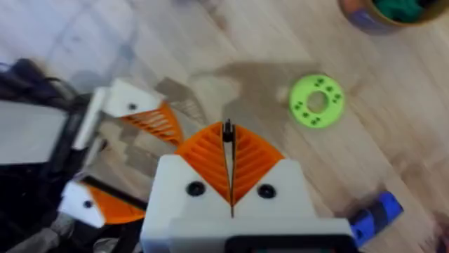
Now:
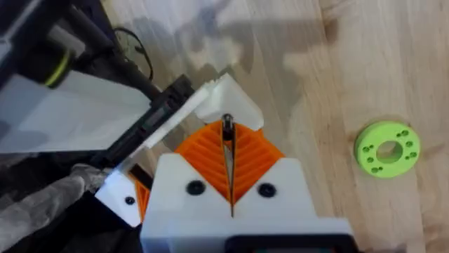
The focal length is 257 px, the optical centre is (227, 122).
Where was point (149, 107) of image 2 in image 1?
[65, 117]
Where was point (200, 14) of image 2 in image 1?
[119, 52]
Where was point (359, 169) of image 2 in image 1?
[302, 127]
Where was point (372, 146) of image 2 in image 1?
[301, 103]
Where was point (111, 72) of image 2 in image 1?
[30, 103]
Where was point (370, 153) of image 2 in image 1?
[303, 109]
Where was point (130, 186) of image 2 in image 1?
[79, 194]
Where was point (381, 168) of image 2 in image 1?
[318, 118]
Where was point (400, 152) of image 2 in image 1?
[326, 98]
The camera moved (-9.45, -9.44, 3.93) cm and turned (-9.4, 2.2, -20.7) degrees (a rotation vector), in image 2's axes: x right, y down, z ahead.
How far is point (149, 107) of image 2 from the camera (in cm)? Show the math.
Match in image 1: (65, 117)
Lens distortion: small
Corrected for the turn = (65, 117) rotated by (9.4, -2.2, 20.7) degrees = (66, 12)
Disparity in y = 12 − 107 = -95 px
Pixels from centre = 12 − 122 = -110 px
Depth = (focal length × move down − pixels from centre × move ahead) / disparity = (257 × (-9.44) − (-110) × 3.93) / (-95) = (-2426.08 − (-432.3)) / (-95) = -1993.78 / (-95) = 21.0 cm
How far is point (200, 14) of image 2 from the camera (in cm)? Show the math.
Match in image 1: (119, 52)
Lens distortion: small
Corrected for the turn = (119, 52) rotated by (9.4, -2.2, 20.7) degrees = (142, -36)
Disparity in x = 142 − 200 = -58 px
Pixels from centre = 142 − 227 = -85 px
Depth = (focal length × move right − pixels from centre × move ahead) / disparity = (257 × (-9.45) − (-85) × 3.93) / (-58) = (-2428.65 − (-334.05)) / (-58) = -2094.6 / (-58) = 36.1 cm
